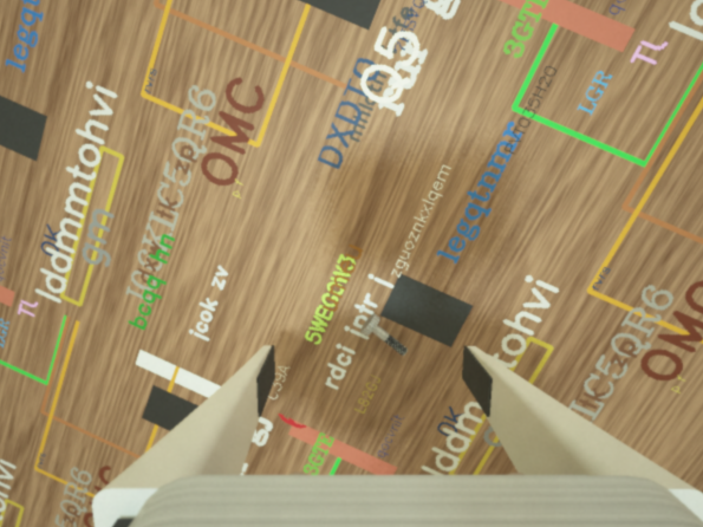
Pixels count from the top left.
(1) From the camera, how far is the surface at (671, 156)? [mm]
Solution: Roughly 141 mm.
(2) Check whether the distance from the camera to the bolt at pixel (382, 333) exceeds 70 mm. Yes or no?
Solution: Yes.
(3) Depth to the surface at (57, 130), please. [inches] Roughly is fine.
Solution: Roughly 6 in from the viewpoint.
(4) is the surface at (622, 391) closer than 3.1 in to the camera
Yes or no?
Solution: No.
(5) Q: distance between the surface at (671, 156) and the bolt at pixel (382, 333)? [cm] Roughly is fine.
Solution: About 13 cm apart.
